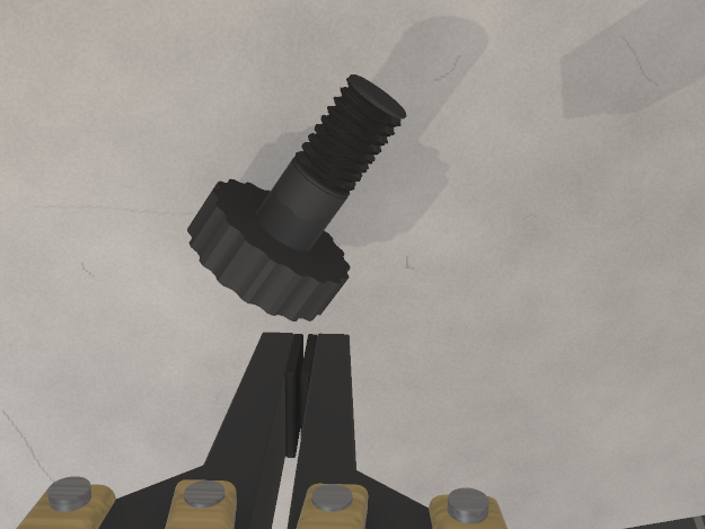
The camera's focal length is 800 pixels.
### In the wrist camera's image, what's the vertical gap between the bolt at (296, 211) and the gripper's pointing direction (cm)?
1.8 cm up.

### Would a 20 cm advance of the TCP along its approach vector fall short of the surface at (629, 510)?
No.

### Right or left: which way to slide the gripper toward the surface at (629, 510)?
Right.

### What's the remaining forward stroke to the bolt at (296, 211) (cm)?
4.6 cm.

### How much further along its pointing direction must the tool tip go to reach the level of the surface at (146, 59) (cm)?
6.1 cm.

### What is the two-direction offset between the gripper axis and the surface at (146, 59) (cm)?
4.1 cm to the left / 5.0 cm up.

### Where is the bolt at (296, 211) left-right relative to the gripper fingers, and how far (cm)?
0.5 cm to the left.

